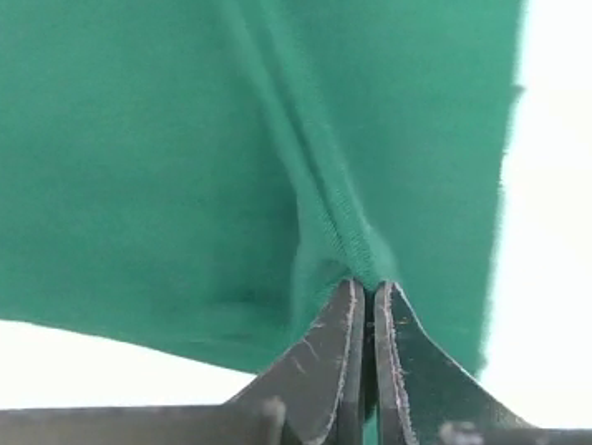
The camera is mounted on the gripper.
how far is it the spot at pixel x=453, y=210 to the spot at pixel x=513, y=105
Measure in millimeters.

49 millimeters

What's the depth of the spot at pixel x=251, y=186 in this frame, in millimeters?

267 millimeters

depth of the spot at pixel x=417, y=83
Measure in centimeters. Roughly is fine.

25 centimeters

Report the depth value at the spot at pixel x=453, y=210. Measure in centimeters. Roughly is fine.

25 centimeters

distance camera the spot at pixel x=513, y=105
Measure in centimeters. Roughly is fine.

26 centimeters

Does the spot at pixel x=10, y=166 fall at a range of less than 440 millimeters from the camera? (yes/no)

Yes

